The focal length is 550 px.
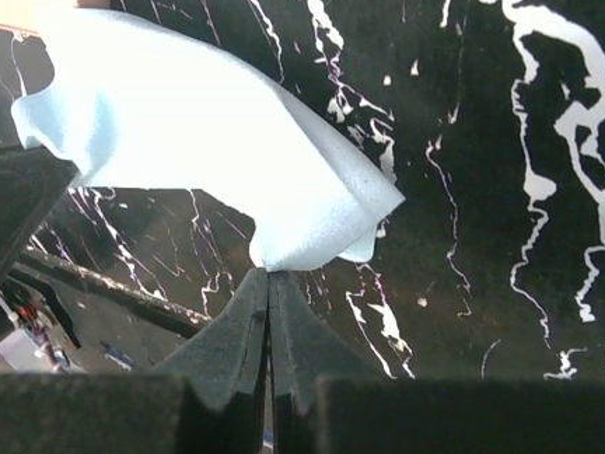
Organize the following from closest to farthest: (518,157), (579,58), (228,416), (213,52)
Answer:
(228,416) → (579,58) → (518,157) → (213,52)

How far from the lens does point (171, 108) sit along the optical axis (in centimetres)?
15.6

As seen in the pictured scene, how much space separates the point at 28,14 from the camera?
194 millimetres

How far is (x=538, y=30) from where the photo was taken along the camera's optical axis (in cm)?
10.8

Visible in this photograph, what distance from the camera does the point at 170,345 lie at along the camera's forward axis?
0.345 metres

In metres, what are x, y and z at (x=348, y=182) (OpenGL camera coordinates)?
(0.012, 0.011, -0.143)

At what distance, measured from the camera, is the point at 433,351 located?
0.615 feet

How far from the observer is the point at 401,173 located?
150 mm

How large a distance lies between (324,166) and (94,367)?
406 mm

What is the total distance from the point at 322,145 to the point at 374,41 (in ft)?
0.096

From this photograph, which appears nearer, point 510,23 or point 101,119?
point 510,23

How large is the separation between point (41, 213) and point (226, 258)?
0.085m

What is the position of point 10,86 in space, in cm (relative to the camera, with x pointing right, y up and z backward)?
(-14.1, 6.8, -25.5)

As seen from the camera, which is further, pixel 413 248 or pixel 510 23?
pixel 413 248

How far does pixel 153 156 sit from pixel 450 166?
0.088 m

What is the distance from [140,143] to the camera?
0.542 ft

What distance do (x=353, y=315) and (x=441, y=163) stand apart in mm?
81

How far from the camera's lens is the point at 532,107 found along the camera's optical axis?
0.388 feet

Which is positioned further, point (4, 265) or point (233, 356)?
point (4, 265)

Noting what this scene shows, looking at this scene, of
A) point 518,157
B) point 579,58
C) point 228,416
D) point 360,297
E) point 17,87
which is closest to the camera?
point 228,416

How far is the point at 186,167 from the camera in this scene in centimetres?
16.5

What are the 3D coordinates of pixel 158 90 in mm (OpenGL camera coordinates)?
(-42, 39, -156)

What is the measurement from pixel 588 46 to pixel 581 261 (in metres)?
0.053
